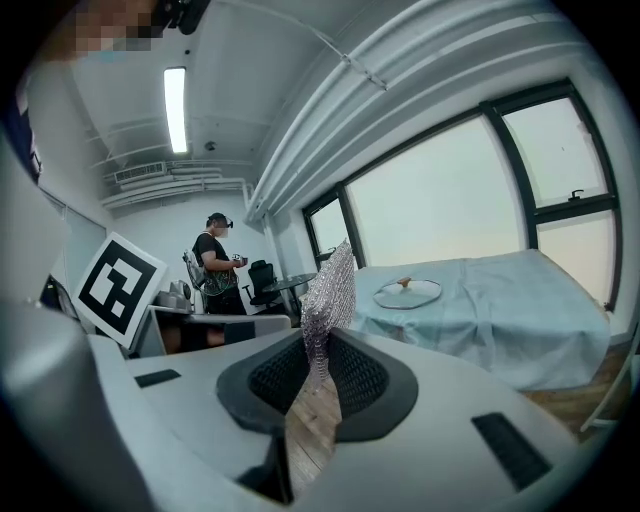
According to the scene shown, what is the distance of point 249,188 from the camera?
290.3 centimetres

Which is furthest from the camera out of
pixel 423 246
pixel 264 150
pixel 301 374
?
pixel 264 150

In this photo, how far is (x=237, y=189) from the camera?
9.429ft

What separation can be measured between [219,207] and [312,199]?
6.566ft

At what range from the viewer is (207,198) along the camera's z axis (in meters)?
2.55

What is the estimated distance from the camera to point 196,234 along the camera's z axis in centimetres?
241.2

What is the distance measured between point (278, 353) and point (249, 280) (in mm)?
3244

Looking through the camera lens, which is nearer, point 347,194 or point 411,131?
point 411,131

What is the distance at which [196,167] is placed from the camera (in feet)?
7.17

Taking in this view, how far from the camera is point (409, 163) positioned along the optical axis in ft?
3.86

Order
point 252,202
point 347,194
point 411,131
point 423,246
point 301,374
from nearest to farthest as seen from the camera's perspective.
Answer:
point 301,374 < point 411,131 < point 423,246 < point 347,194 < point 252,202

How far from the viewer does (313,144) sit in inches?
49.79

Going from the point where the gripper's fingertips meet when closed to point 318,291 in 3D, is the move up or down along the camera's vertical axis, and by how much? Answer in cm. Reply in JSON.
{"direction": "up", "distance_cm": 2.7}

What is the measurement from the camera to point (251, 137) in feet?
7.40

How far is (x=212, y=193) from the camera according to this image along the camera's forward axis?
2616 mm

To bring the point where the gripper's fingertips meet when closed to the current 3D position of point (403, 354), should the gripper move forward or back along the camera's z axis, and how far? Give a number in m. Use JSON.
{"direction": "back", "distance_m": 0.049}

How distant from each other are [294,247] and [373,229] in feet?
4.60

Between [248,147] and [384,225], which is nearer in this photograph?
[384,225]

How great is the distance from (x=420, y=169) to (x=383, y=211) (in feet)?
1.86

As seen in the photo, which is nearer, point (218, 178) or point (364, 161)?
point (364, 161)

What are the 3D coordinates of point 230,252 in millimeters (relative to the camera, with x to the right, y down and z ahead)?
(-1793, -51, 2790)

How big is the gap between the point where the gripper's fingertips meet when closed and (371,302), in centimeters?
62.5

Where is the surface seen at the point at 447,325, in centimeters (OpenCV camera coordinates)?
(38.8, 21.4, 35.1)

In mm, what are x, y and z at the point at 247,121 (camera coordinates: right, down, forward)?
(-1181, -2196, 1854)

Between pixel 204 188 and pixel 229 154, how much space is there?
2.807ft

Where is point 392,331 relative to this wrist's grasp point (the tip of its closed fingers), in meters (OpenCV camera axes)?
(0.274, 0.227, 0.380)

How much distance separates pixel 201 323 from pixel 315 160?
188.7 centimetres
